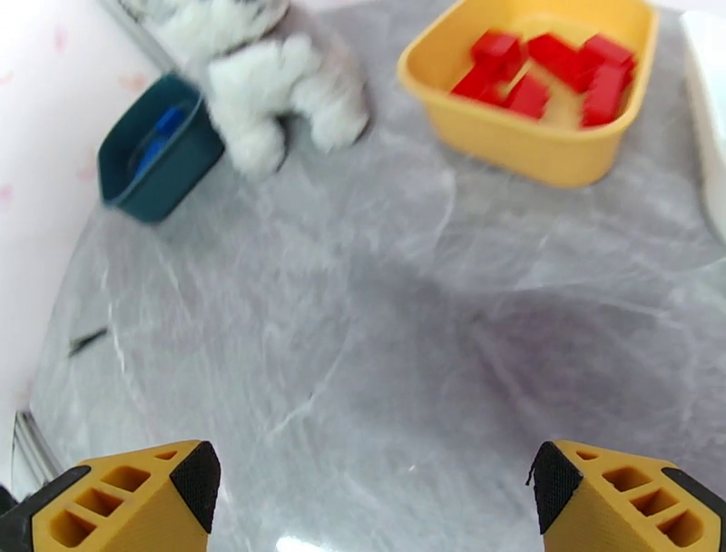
1. Out of the spot at pixel (188, 176) and the yellow tray at (507, 136), which is closer in? Reply in plain English.
It looks like the yellow tray at (507, 136) is nearer.
2. Tell me the distance from the camera to the spot at pixel (597, 53). (Unit: mm) Reply in plain English.
About 216 mm.
3. I need to know if the spot at pixel (387, 458) is closer than 400 mm to the camera.
Yes.
4. From where the camera sits, does the spot at pixel (171, 75) lie nearer than the spot at pixel (560, 467)?
No.
